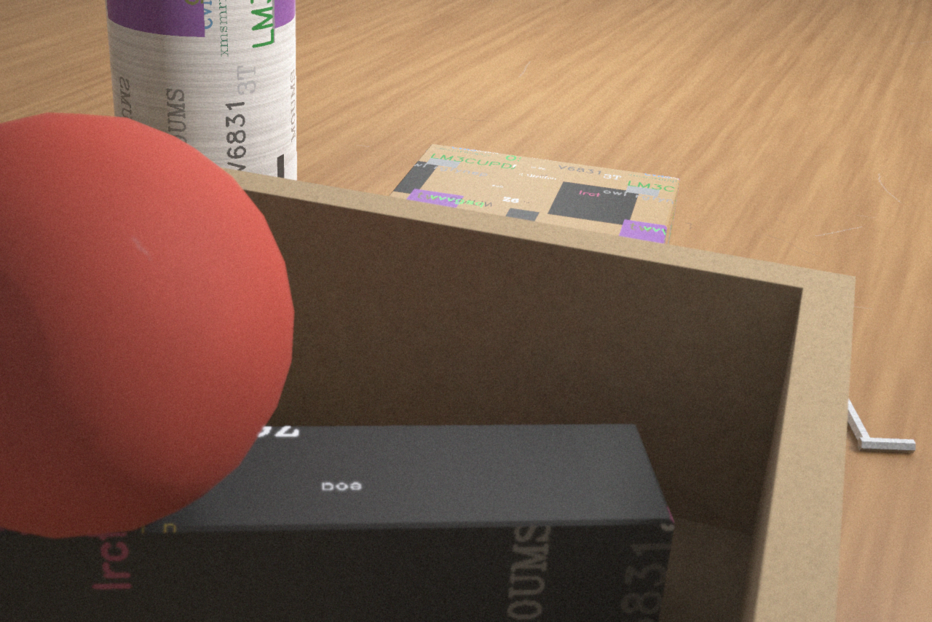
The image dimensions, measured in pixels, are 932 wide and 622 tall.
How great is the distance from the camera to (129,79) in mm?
448

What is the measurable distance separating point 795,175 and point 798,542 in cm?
39.2

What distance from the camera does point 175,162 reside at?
0.21m

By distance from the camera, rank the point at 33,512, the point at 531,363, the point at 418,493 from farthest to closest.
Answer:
the point at 531,363 → the point at 418,493 → the point at 33,512

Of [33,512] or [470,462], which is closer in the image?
[33,512]

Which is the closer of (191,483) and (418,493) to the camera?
(191,483)

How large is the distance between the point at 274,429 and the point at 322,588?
0.04 metres

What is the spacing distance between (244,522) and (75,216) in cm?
7.5

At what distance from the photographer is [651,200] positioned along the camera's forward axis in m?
0.40

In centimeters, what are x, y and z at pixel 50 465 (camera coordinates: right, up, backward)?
(-6.7, -2.5, -19.6)

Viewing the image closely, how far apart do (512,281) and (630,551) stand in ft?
0.28

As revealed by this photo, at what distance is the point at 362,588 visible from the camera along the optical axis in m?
0.25

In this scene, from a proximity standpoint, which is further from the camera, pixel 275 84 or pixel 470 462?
pixel 275 84

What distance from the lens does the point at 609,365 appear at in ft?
1.02

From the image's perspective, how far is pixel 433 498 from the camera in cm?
24.9

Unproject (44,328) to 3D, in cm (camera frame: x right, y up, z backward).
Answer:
(-6.5, -0.3, -18.9)

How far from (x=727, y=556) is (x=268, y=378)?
147 mm

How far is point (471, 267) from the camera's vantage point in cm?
30.9

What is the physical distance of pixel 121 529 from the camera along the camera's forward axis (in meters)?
0.22

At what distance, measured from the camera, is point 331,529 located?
24.0 cm

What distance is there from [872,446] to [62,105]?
1.373 feet

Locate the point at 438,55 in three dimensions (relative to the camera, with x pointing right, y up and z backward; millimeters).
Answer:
(-16, 148, -709)

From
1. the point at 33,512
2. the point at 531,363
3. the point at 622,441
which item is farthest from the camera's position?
the point at 531,363
